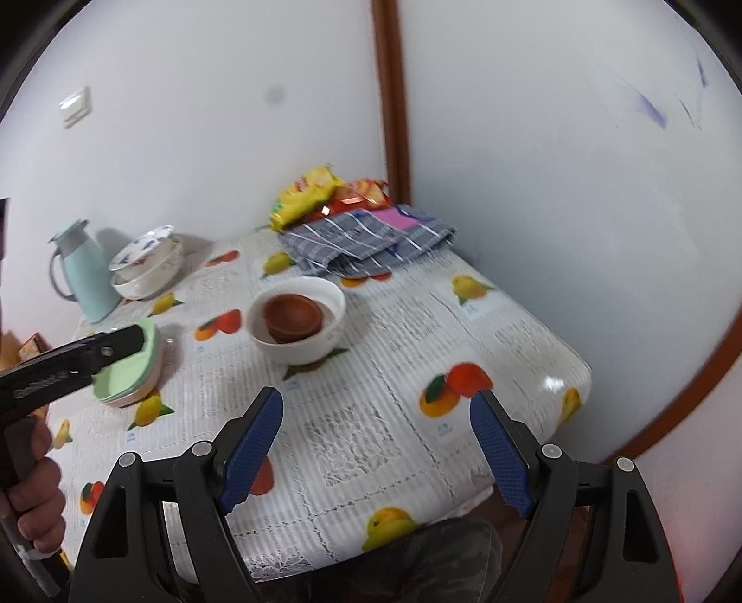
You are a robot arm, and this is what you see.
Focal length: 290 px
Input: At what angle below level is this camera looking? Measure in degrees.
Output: 40
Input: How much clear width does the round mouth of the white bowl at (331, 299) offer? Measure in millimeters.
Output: 114
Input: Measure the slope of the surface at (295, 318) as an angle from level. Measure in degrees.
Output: 20
